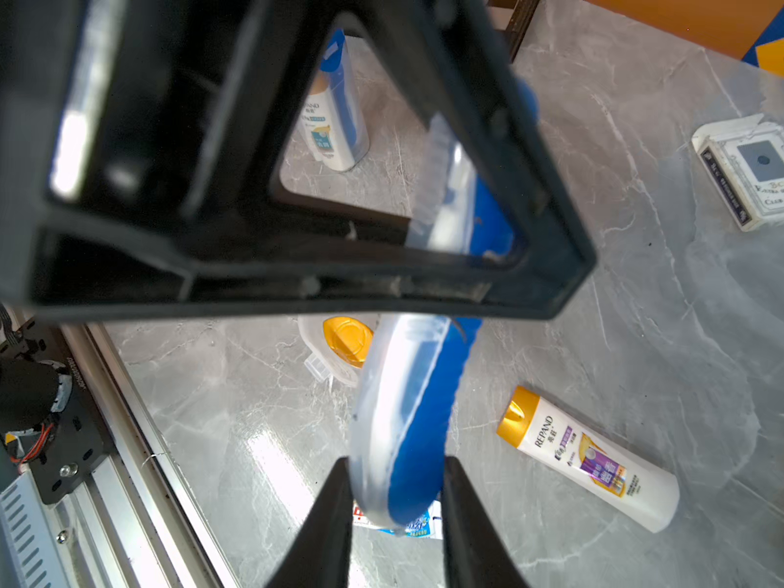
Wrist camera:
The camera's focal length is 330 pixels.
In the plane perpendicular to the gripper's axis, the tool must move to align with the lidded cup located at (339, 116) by 2 inches to the left and 3 inches up.
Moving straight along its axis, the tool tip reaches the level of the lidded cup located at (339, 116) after 12 inches.
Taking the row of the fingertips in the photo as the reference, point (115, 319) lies above it.
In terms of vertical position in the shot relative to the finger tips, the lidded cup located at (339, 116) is further up.
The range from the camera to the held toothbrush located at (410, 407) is 3 inches.
